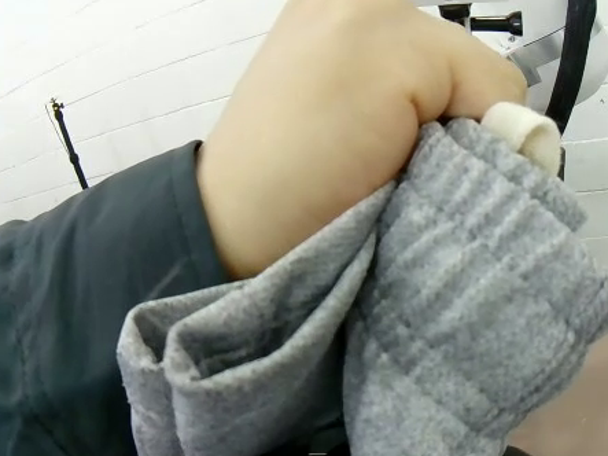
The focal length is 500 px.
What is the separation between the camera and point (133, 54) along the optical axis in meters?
1.810

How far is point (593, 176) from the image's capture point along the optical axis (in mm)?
1477

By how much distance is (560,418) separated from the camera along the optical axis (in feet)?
1.803

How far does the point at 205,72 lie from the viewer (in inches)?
69.40

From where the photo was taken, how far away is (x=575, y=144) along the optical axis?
146.1 cm

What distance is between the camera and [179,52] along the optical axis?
175.7cm

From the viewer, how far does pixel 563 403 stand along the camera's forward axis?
0.570 m

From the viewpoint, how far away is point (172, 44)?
5.748 feet

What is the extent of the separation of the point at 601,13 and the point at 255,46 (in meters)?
1.171

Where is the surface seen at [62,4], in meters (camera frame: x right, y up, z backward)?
(-1.037, 0.948, -1.795)

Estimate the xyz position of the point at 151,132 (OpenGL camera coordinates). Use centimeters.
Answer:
(-62.3, 38.9, -193.9)

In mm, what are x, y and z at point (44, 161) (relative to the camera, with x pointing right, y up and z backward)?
(-1274, 330, -2195)

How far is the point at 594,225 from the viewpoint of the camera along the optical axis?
1.538 meters
